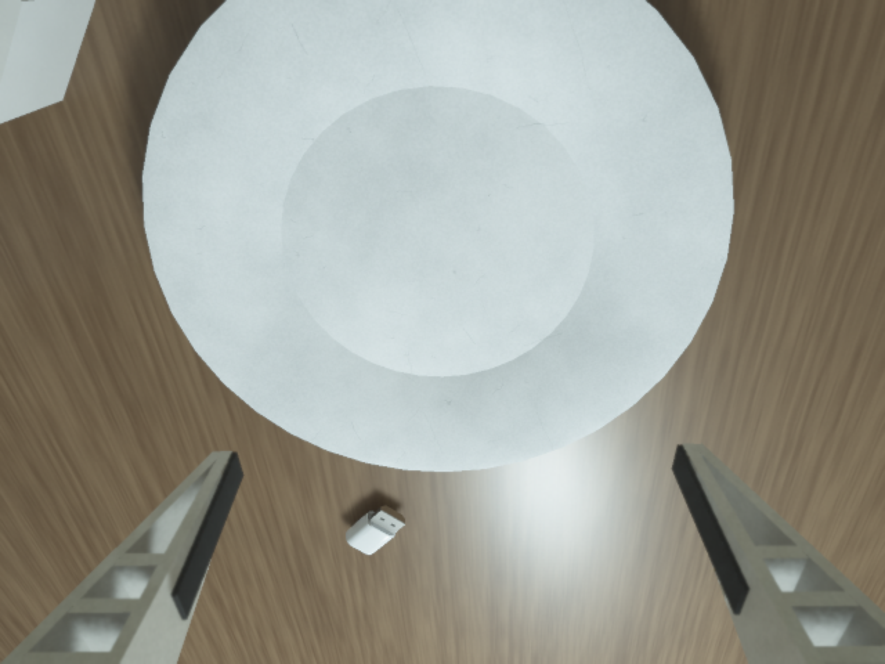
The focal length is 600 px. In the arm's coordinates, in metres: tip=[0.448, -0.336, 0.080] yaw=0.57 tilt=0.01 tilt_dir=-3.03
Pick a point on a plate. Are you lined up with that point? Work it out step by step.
Plate: at (439, 217)
Spot straight below the gripper: (455, 235)
Offset right in the picture ≈ -0.006 m
Offset up in the picture ≈ 0.006 m
Picture right, in the arm's axes = (cos(yaw), sin(yaw)) = (cos(0.57), sin(0.57)) = (0.842, 0.540)
Picture up, in the arm's axes = (-sin(yaw), cos(yaw)) = (-0.540, 0.842)
Move = offset right × picture right + offset up × picture up = -0.006 × (0.842, 0.540) + 0.006 × (-0.540, 0.842) = (-0.008, 0.002) m
Goal = tip + move = (0.448, -0.336) + (-0.008, 0.002) = (0.440, -0.334) m
Length of the move = √((-0.008)² + 0.002²) = 0.008 m
Lined up (within 0.02 m)? 0.008 < 0.02, so yes
